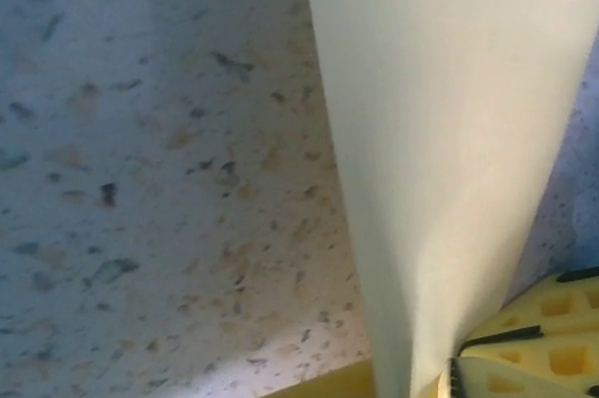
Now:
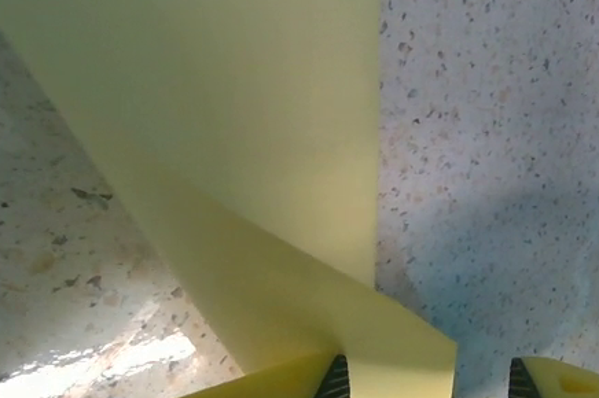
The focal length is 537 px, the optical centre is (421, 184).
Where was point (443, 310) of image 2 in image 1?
[560, 251]
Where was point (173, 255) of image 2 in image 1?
[312, 147]
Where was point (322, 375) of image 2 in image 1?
on the gripper
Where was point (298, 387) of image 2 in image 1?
on the gripper
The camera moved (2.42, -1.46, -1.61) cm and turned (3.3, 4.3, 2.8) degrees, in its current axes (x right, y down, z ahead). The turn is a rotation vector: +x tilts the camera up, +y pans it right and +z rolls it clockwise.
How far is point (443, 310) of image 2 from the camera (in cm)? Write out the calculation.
In image 1: (560, 251)
Lens distortion: small
Corrected for the turn = (560, 251) rotated by (-3.3, -4.3, -2.8) degrees = (523, 275)
Disparity in x = 523 - 443 = 80 px
Pixels from centre = 523 - 421 = 102 px
Depth = (focal length * move right - pixels from centre * move ahead) / disparity = (537 * 2.42 - 102 * (-1.61)) / 80 = (1299.54 - (-164.22)) / 80 = 1463.76 / 80 = 18.3 cm
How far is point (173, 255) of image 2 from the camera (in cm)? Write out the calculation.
In image 1: (312, 147)
Lens distortion: small
Corrected for the turn = (312, 147) rotated by (-3.3, -4.3, -2.8) degrees = (269, 184)
Disparity in x = 269 - 173 = 96 px
Pixels from centre = 269 - 421 = -152 px
Depth = (focal length * move right - pixels from centre * move ahead) / disparity = (537 * 2.42 - (-152) * (-1.61)) / 96 = (1299.54 - 244.72) / 96 = 1054.82 / 96 = 11.0 cm
